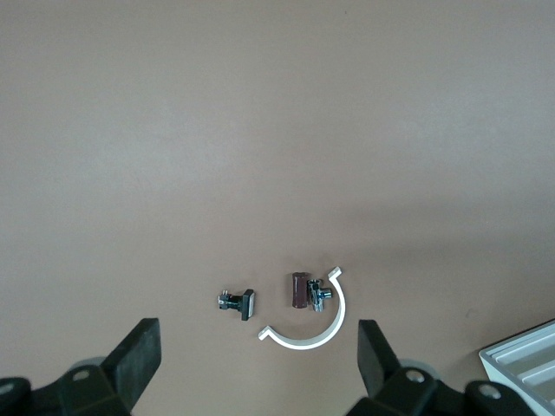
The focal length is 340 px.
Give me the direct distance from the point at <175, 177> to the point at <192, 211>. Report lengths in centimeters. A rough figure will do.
about 7 cm
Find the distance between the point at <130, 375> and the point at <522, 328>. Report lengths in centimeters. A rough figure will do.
about 76 cm
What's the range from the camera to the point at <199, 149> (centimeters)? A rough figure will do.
about 61 cm
